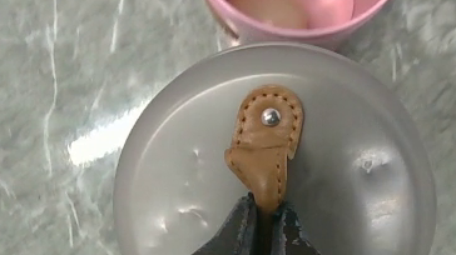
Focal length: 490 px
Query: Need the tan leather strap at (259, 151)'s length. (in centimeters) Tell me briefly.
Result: About 3.3 centimeters.
